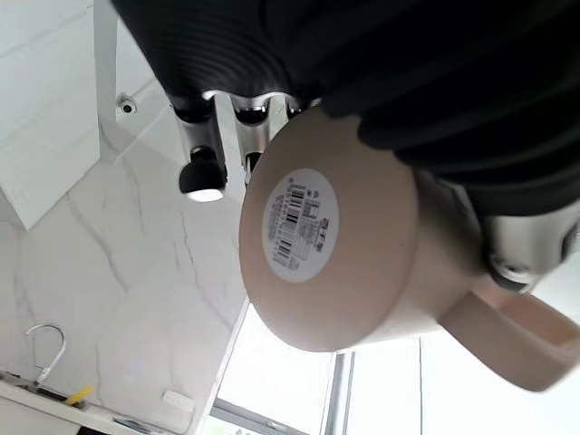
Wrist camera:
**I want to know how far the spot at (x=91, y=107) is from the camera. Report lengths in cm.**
96.5

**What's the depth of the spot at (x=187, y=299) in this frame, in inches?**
40.0

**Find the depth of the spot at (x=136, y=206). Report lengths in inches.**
42.2

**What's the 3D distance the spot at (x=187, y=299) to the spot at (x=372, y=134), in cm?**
106.9

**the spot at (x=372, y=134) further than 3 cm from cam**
yes

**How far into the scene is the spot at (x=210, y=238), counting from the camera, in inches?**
44.0

